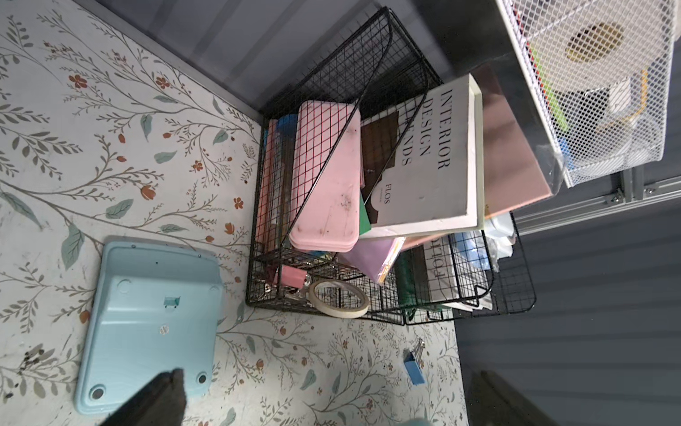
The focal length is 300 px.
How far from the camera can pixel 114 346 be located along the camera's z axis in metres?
0.256

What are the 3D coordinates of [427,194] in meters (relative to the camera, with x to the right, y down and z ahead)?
(0.098, -0.019, 0.352)

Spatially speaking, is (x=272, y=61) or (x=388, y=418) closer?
(x=272, y=61)

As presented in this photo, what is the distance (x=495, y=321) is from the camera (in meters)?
0.871

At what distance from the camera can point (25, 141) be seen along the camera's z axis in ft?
0.855

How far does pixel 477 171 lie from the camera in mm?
363

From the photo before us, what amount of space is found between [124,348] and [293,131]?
312 millimetres

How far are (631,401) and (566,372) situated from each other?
0.360 ft

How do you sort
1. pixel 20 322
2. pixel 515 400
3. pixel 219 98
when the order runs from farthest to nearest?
pixel 219 98
pixel 20 322
pixel 515 400

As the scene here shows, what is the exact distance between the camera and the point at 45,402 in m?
0.227

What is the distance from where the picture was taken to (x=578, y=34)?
0.970ft

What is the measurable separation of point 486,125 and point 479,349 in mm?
692

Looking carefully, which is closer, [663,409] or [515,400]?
[515,400]

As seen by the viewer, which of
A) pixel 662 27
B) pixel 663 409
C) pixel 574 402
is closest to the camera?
pixel 662 27

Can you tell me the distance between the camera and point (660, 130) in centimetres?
40.7

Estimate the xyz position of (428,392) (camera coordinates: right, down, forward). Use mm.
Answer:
(189, 364, 666)

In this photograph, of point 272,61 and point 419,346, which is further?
point 419,346

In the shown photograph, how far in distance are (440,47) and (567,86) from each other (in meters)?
0.166

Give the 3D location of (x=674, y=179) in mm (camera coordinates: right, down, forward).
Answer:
(741, -70, 719)

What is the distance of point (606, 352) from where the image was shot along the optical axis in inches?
28.15

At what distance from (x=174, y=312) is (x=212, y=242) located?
99 millimetres

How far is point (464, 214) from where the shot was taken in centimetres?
31.5

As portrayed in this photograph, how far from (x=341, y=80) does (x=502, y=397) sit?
45.6 centimetres
